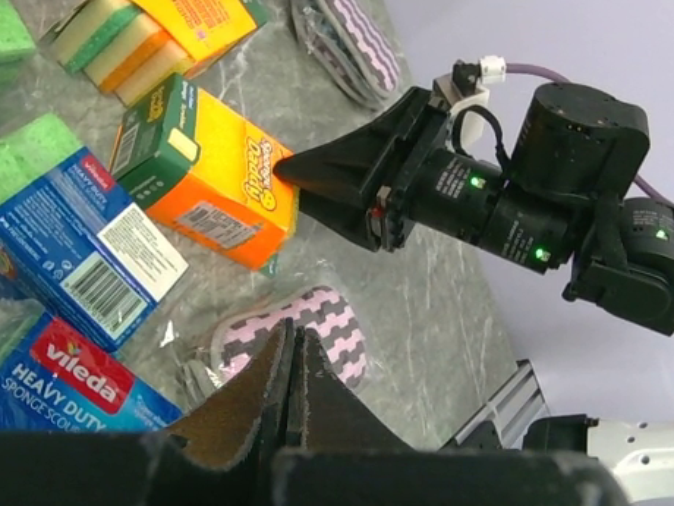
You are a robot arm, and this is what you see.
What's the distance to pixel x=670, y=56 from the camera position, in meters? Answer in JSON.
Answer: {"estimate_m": 0.697}
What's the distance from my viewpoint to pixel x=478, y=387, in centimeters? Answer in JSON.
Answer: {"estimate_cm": 71.6}
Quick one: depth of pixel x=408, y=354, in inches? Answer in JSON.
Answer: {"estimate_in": 24.2}
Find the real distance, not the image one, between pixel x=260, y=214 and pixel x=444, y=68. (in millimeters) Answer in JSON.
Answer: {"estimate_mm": 551}
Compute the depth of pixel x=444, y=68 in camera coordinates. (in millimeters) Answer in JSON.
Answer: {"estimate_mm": 850}
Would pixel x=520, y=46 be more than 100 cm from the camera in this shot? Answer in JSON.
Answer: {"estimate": false}
